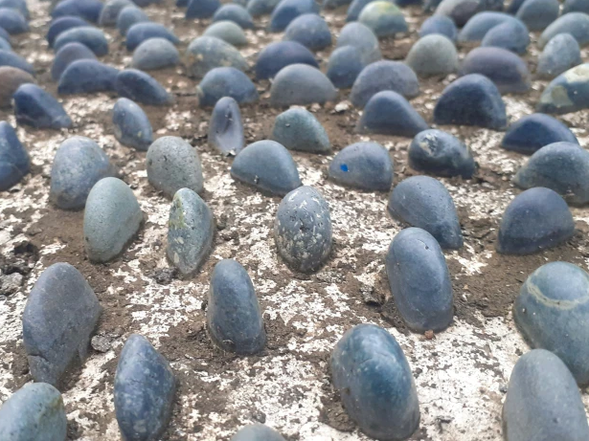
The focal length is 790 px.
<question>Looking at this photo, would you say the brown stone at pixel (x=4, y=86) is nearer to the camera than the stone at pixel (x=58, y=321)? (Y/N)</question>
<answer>N.</answer>
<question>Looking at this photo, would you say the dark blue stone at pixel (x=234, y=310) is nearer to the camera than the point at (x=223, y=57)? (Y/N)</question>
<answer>Y.</answer>
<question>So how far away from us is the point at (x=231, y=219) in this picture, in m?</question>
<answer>0.43 m.</answer>
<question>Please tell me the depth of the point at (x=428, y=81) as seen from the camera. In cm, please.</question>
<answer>55 cm.</answer>
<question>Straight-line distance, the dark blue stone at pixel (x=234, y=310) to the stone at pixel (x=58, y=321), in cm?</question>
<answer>7 cm.</answer>
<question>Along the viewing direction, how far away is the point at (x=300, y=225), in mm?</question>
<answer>384 mm.</answer>
